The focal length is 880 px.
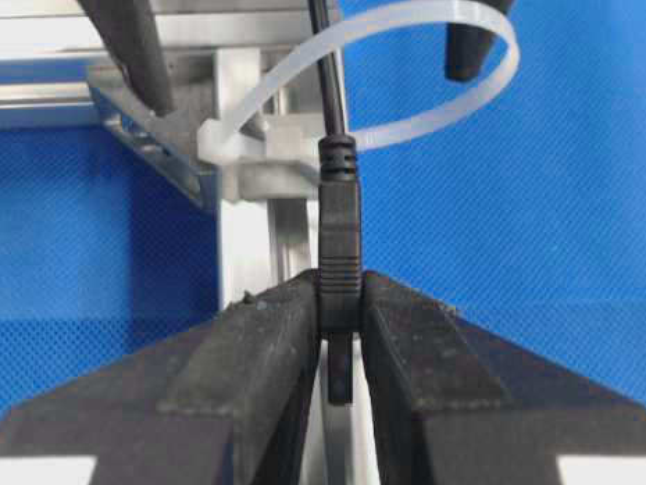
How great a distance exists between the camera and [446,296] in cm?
21.0

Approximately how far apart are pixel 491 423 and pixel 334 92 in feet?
0.359

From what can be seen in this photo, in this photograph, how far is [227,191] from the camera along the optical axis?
0.613 ft

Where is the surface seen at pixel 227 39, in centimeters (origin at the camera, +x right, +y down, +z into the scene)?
(-2.2, -4.7, 20.4)

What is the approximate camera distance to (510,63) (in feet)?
0.545

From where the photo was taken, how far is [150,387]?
8.5 cm

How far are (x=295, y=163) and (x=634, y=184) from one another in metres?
0.095

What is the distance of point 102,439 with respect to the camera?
73mm

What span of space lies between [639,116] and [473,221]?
5.8 centimetres

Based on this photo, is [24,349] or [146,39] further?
[24,349]

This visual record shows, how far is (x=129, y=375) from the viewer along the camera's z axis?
0.089m

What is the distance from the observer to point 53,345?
19.9 centimetres

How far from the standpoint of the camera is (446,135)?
23.0 cm

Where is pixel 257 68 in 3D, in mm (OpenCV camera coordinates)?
(-15, -39, 202)

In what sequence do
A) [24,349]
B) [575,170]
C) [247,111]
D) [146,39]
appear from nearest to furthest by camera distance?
[146,39] < [247,111] < [24,349] < [575,170]

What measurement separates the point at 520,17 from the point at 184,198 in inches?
4.25

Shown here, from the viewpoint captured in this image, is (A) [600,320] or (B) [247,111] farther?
(A) [600,320]
